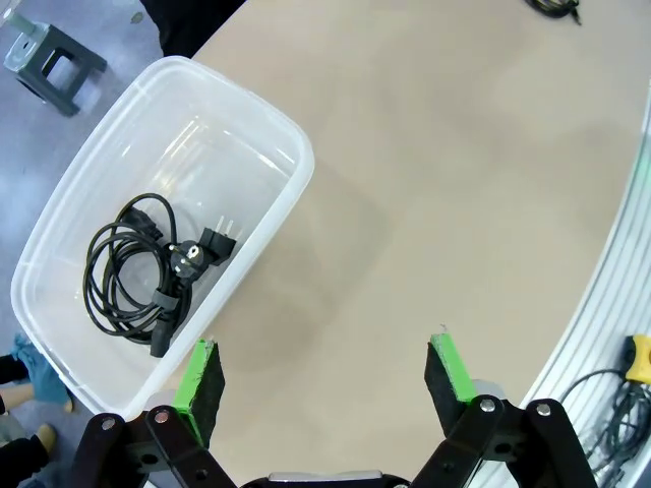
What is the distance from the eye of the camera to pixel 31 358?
1166 mm

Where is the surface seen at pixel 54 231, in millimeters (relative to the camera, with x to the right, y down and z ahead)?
(-292, -21, 325)

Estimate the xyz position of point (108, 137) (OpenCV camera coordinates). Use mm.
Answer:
(-224, -117, 325)

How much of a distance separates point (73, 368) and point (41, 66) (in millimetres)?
1550

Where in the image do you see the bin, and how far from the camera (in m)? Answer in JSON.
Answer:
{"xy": [295, 141], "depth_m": 0.304}

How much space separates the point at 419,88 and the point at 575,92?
24.3cm

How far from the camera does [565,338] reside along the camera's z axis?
0.515m

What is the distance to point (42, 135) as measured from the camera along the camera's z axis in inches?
55.70

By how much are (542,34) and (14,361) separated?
1.936m

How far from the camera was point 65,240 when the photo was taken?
0.347 m

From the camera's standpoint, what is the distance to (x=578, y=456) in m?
0.067

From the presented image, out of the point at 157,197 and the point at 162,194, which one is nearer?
the point at 157,197

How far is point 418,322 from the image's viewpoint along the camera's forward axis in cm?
39.0

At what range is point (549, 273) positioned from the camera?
386 mm

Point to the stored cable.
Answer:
(122, 276)

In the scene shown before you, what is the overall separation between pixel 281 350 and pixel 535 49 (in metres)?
0.535

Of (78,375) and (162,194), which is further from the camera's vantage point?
(162,194)

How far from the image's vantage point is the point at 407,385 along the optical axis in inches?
15.11
